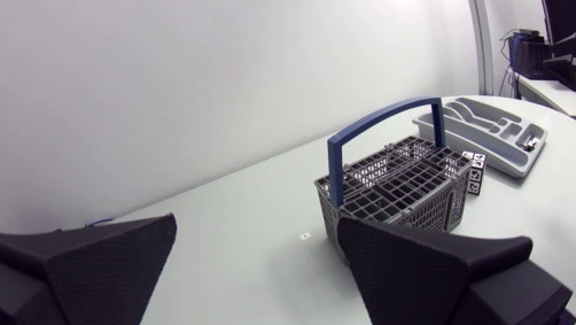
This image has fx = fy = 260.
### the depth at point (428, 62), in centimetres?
Approx. 95.6 cm

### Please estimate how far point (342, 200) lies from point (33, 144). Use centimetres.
Approx. 84.9 cm

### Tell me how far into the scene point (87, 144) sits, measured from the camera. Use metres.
Approx. 0.582 m

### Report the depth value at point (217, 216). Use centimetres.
Approx. 58.5 cm

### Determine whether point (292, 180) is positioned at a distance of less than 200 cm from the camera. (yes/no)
Yes

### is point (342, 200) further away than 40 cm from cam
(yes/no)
No

